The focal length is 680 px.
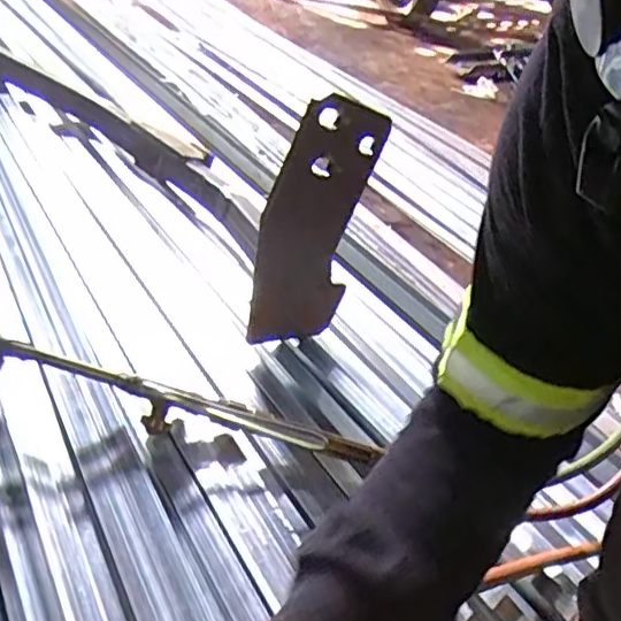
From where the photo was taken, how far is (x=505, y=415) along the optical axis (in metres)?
0.367

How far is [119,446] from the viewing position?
0.612 meters

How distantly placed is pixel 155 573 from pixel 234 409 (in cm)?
15.7

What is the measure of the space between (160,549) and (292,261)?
13.74 inches

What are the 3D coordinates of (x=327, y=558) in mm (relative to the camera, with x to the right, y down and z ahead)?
(9, 129, 351)

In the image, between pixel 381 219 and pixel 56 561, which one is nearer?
pixel 56 561

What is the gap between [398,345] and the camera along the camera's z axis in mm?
1234

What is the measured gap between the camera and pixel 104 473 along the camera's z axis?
0.595 metres

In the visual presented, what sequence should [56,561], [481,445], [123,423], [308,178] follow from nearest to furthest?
[481,445]
[56,561]
[123,423]
[308,178]

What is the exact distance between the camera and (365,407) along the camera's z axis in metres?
0.784

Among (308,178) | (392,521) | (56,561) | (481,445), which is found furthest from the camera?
(308,178)

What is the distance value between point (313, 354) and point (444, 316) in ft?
5.059

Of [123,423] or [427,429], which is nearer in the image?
[427,429]

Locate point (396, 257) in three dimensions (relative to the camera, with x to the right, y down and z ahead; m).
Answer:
(0.309, -0.193, 2.430)

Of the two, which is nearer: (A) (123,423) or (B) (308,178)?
(A) (123,423)

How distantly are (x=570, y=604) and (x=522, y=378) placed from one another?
1.227 ft

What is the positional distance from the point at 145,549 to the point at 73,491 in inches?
3.88

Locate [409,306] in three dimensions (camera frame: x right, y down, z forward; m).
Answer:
(0.344, -0.014, 2.330)

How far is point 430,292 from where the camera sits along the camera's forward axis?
2.361 meters

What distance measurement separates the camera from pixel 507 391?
34.9 cm

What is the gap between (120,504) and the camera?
57.4cm

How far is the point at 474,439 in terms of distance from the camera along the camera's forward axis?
401 millimetres

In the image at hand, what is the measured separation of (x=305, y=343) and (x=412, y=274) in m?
1.565
